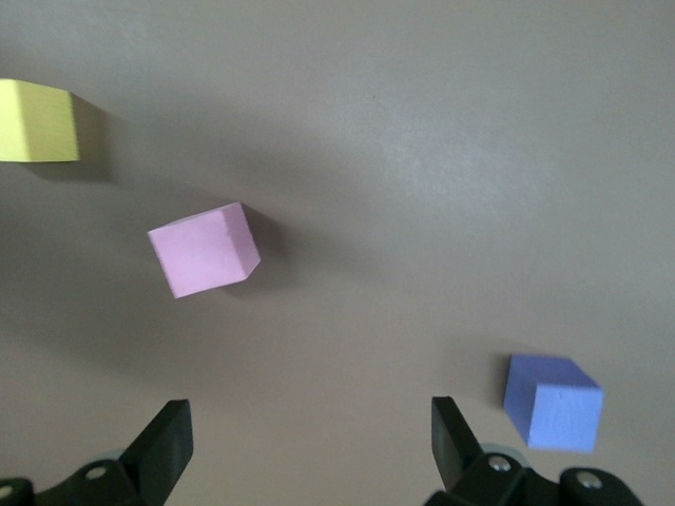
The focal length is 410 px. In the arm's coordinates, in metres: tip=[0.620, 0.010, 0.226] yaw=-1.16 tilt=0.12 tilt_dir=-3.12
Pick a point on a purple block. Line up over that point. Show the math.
Purple block: pixel (552, 400)
Going straight down, the gripper lands at: (337, 263)
Gap right in the image ~ 0.185 m
Gap up in the image ~ -0.109 m
Image right, in the arm's axes = (cos(yaw), sin(yaw)) = (cos(-1.16), sin(-1.16)) = (0.399, -0.917)
Image up, in the arm's axes = (-sin(yaw), cos(yaw)) = (0.917, 0.399)
Move = gap right * image right + gap up * image up = 0.185 * (0.399, -0.917) + (-0.109) * (0.917, 0.399) = (-0.026, -0.213) m
Target = tip + move = (0.620, 0.010) + (-0.026, -0.213) = (0.594, -0.203) m
Length of the move = sqrt((-0.026)**2 + (-0.213)**2) = 0.215 m
Lined up before moving (within 0.02 m)? 0.215 >= 0.02, so no
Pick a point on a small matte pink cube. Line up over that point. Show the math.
Small matte pink cube: pixel (205, 250)
Going straight down, the gripper lands at: (337, 263)
Gap right in the image ~ -0.101 m
Gap up in the image ~ 0.026 m
Image right, in the arm's axes = (cos(yaw), sin(yaw)) = (cos(-1.16), sin(-1.16)) = (0.399, -0.917)
Image up, in the arm's axes = (-sin(yaw), cos(yaw)) = (0.917, 0.399)
Move = gap right * image right + gap up * image up = -0.101 * (0.399, -0.917) + 0.026 * (0.917, 0.399) = (-0.016, 0.103) m
Target = tip + move = (0.620, 0.010) + (-0.016, 0.103) = (0.604, 0.113) m
Length of the move = sqrt((-0.016)**2 + 0.103**2) = 0.104 m
Lined up before moving (within 0.02 m)? 0.104 >= 0.02, so no
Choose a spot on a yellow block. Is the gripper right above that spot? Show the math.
Yellow block: pixel (36, 111)
Going straight down, the gripper lands at: (337, 263)
Gap right in the image ~ -0.233 m
Gap up in the image ~ 0.135 m
Image right, in the arm's axes = (cos(yaw), sin(yaw)) = (cos(-1.16), sin(-1.16)) = (0.399, -0.917)
Image up, in the arm's axes = (-sin(yaw), cos(yaw)) = (0.917, 0.399)
Move = gap right * image right + gap up * image up = -0.233 * (0.399, -0.917) + 0.135 * (0.917, 0.399) = (0.031, 0.268) m
Target = tip + move = (0.620, 0.010) + (0.031, 0.268) = (0.651, 0.278) m
Length of the move = sqrt(0.031**2 + 0.268**2) = 0.270 m
Lined up (within 0.02 m)? 0.270 >= 0.02, so no
